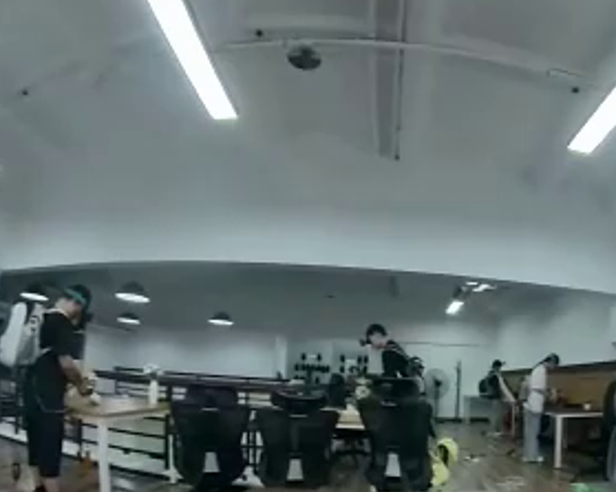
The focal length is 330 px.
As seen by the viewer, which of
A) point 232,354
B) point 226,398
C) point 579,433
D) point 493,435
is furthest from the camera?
point 232,354

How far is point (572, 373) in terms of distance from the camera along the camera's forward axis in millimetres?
3479

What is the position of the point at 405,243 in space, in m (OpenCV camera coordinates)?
(0.917, -0.044, 3.234)

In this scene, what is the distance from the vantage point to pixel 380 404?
6.264 ft

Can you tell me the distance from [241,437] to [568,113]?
370.4cm

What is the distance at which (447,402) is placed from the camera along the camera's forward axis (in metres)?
4.349

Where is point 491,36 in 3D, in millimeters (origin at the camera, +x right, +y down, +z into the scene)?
(1116, -1599, 2097)

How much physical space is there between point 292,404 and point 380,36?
262.7 centimetres

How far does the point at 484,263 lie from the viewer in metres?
2.947

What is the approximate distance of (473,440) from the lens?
4292 millimetres

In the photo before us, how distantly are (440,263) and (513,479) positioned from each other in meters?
2.550

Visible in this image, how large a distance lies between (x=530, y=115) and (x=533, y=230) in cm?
116.9

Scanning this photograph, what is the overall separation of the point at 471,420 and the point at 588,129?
15.038 feet

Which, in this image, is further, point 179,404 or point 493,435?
point 493,435

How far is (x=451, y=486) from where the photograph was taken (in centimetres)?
258.3

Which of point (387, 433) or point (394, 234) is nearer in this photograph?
point (387, 433)

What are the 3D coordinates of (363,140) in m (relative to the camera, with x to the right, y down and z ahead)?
(0.532, -1.147, 3.708)

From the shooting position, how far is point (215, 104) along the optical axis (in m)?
2.549

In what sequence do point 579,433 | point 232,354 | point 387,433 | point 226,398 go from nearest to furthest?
point 387,433, point 226,398, point 579,433, point 232,354

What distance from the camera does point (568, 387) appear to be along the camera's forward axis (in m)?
3.495

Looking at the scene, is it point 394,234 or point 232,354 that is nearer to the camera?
point 394,234

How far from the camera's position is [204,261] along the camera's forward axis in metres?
3.758

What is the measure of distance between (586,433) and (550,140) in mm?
3867
